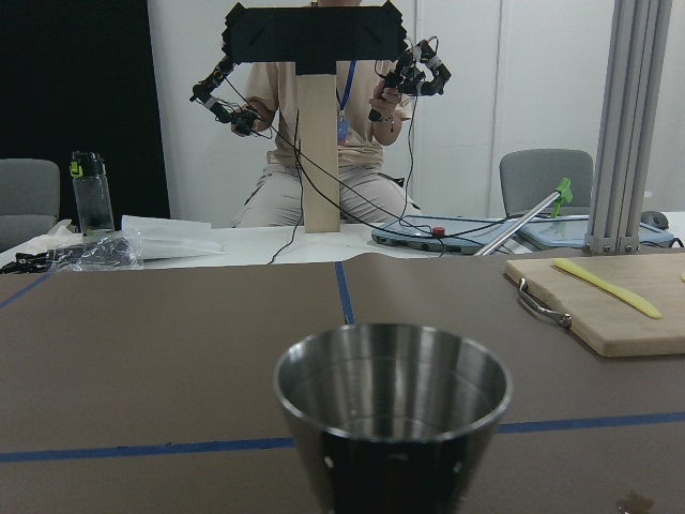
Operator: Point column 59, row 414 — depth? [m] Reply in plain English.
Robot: The camera is separated from point column 59, row 414 by 0.37 m.
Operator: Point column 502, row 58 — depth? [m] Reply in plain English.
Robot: The camera is separated from point column 502, row 58 by 2.49 m.
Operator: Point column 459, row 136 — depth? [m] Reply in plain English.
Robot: The camera is separated from point column 459, row 136 by 2.60 m.
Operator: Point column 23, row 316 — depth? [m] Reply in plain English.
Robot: The camera is separated from point column 23, row 316 by 0.55 m.
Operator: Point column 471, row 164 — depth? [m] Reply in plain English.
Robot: The camera is separated from point column 471, row 164 by 2.65 m.
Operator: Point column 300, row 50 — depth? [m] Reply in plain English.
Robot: The camera is separated from point column 300, row 50 by 1.19 m.
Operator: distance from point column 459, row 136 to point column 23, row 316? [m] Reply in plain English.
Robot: The direct distance between point column 459, row 136 and point column 23, row 316 works out to 2.37 m.
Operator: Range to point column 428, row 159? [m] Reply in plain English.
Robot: In this image, the depth of point column 428, row 159 is roughly 2.62 m.
